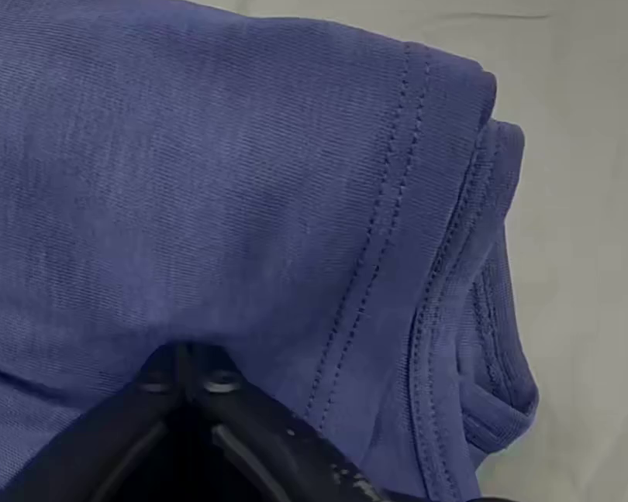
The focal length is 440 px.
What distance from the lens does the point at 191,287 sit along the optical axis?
8.2cm

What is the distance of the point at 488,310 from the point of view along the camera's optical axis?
0.328ft

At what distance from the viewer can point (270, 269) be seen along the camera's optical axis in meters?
0.084

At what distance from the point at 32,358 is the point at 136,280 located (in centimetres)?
3.3

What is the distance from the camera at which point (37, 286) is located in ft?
0.255

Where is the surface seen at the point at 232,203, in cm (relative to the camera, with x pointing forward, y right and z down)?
(7.9, -1.5, -0.9)

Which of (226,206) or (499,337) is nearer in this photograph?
(226,206)

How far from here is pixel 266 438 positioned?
6.9 centimetres

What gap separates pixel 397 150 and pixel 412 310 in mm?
33

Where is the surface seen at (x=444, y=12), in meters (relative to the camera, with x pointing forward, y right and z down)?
(0.128, 0.047, -0.074)

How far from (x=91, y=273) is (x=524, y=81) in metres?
0.136

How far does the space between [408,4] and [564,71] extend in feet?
0.196

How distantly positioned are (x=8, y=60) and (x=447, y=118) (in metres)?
0.090

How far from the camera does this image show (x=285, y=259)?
3.28 inches

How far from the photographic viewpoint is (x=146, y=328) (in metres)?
0.083

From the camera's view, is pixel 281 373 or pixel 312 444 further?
pixel 281 373

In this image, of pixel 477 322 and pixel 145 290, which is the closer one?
pixel 145 290

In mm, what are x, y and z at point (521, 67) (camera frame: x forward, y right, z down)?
(128, 71, -55)

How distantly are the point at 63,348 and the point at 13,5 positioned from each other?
0.077 m

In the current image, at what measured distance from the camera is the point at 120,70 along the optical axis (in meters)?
0.073

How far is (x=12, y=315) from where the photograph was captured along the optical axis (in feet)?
0.260
